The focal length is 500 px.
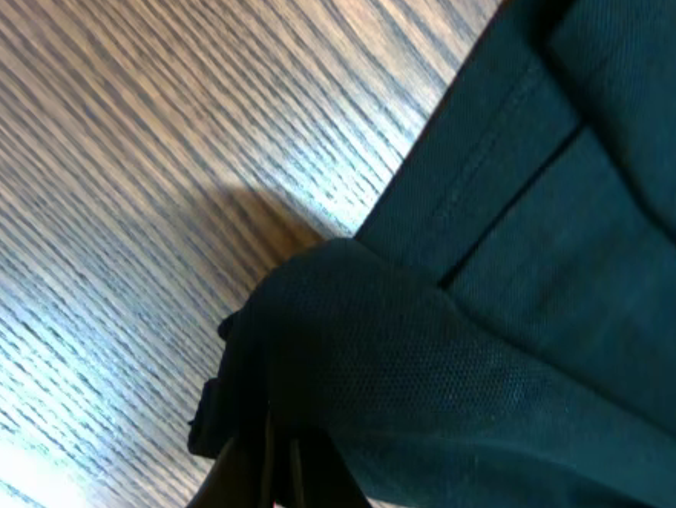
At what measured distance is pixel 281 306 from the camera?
0.130 metres

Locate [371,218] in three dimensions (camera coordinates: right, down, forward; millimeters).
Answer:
(9, -10, 139)

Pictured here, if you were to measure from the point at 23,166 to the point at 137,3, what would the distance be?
1.95 inches

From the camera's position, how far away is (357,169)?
13.7cm

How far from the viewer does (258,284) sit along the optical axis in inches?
5.36

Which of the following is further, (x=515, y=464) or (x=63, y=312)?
(x=515, y=464)

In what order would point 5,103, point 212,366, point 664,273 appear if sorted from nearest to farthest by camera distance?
point 5,103
point 212,366
point 664,273

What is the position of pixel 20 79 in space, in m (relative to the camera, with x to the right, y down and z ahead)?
(-0.078, -0.043, 0.114)

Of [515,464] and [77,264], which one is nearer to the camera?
[77,264]

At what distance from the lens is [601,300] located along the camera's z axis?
155mm

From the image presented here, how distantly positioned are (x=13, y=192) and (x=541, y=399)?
158mm

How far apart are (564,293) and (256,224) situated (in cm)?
9.1

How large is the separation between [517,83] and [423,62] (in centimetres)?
2.7

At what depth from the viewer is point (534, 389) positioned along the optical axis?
15.4cm

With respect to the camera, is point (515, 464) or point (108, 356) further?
point (515, 464)

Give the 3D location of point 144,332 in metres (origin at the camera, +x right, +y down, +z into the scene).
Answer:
(-0.053, 0.022, 0.133)

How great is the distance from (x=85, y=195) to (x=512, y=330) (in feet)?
0.411

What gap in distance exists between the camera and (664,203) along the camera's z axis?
0.153m

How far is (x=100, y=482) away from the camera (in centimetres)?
13.8

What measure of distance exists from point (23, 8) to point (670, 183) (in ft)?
0.587

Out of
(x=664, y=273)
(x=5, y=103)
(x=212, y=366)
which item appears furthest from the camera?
(x=664, y=273)

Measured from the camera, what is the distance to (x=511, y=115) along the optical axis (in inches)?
5.56

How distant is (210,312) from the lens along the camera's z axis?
5.34 inches
